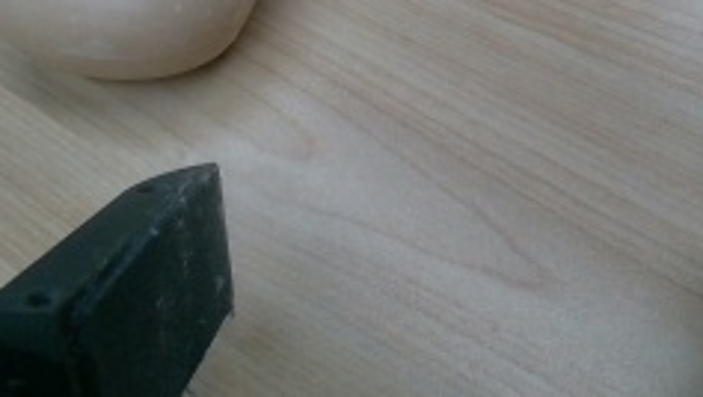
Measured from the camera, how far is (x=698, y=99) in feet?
0.382

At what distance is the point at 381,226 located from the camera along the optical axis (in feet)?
0.373

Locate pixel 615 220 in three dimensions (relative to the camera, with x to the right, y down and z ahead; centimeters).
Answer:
(4.6, 0.4, 10.8)

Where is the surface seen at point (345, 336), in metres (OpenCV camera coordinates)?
(0.000, 0.022, 0.106)

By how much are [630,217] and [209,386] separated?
0.244 ft

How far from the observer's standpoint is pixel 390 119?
12.4 cm

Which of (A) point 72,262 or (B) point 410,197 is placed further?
(B) point 410,197

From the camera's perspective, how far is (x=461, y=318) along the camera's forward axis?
0.104 meters

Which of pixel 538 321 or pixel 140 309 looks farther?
pixel 538 321

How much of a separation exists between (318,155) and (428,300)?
0.114ft

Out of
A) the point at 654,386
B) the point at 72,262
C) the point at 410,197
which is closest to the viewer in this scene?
the point at 72,262

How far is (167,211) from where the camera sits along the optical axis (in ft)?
0.261

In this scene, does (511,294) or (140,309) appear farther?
(511,294)

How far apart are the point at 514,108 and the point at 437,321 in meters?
0.044

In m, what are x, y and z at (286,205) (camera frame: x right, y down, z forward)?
(-0.011, 0.001, 0.118)

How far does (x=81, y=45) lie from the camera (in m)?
0.120

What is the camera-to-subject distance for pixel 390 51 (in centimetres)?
13.2

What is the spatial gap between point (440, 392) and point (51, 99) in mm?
95

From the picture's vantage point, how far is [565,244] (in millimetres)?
107

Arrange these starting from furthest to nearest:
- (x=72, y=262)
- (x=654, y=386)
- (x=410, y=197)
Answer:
(x=410, y=197)
(x=654, y=386)
(x=72, y=262)

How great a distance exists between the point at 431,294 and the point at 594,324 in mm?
27

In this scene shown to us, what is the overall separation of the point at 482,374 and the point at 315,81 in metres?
0.065

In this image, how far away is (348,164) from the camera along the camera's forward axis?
0.395 ft
